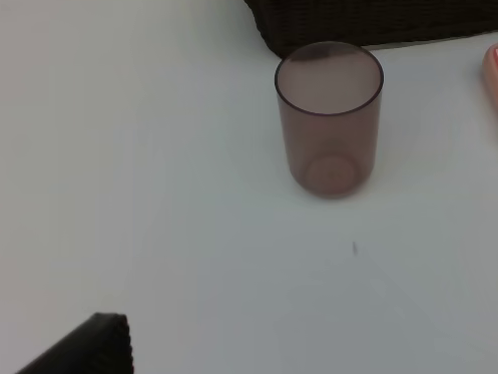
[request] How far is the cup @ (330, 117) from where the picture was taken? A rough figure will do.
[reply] It's about 36 cm away.
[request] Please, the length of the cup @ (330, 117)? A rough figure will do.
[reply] Probably 11 cm.
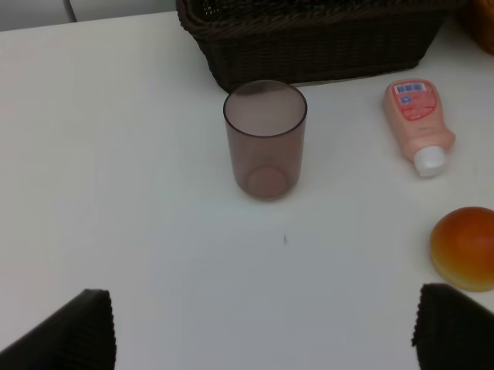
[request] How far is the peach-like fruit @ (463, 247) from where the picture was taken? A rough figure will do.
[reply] It's about 35 cm away.
